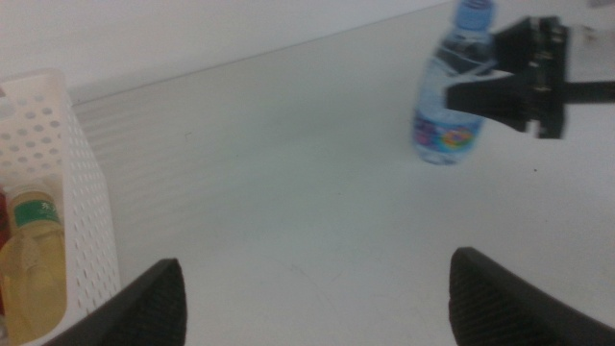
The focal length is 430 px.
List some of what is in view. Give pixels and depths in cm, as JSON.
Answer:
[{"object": "tea bottle", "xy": [35, 264], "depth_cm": 35.0}]

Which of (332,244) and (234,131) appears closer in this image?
(332,244)

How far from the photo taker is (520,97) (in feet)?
1.093

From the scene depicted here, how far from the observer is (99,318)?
86mm

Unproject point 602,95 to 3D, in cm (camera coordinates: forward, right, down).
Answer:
(32.8, 22.3, -5.8)

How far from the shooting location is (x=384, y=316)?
1.273ft

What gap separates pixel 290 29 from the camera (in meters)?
0.628

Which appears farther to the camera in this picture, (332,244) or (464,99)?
(332,244)

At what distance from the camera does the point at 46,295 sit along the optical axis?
33.2cm

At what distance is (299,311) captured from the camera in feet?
1.290

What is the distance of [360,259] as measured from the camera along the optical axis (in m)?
0.425

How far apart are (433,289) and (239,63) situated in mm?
418

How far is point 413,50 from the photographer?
648mm

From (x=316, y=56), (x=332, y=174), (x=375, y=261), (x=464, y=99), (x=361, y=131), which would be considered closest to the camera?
(x=464, y=99)

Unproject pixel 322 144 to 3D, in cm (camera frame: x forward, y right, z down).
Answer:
(52.9, 1.9, -3.4)

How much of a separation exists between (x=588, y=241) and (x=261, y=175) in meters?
0.342

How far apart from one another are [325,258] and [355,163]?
0.129 m

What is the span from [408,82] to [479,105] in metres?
0.251
